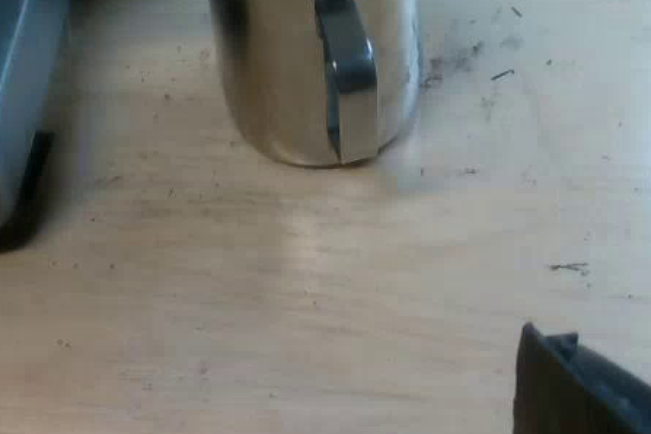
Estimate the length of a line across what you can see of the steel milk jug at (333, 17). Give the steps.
Actual size ≈ 7.1 cm
Opposite edges: (214, 23), (416, 14)
Size in pixels = √((416 - 214)² + (23 - 14)²) = 202 px
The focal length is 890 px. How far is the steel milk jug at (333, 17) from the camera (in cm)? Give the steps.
Depth = focal length × actual size / size in pixels = 890 × 7.1 / 202 = 31.3 cm
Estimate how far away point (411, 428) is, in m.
0.279
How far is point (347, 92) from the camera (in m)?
0.269
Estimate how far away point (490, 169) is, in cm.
33.4
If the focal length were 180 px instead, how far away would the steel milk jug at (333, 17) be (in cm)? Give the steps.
Depth = focal length × actual size / size in pixels = 180 × 7.1 / 202 = 6.3 cm
